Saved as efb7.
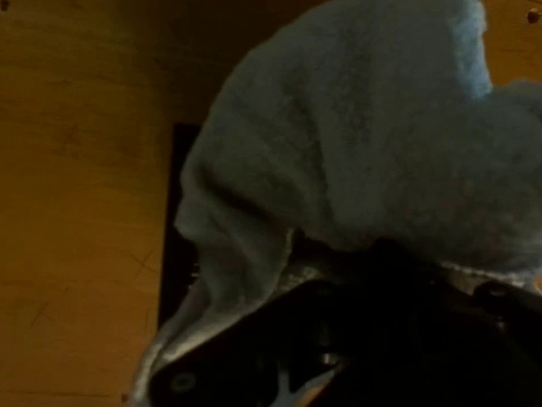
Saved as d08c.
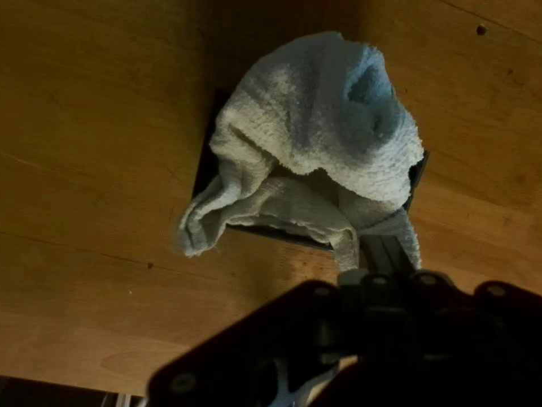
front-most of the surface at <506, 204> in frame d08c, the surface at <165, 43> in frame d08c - the surface at <165, 43> in frame d08c
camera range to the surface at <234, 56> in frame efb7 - 25.2 centimeters
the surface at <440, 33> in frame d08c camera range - 35.6 centimeters
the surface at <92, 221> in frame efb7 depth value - 26.0 centimeters
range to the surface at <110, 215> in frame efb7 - 26.0 centimeters
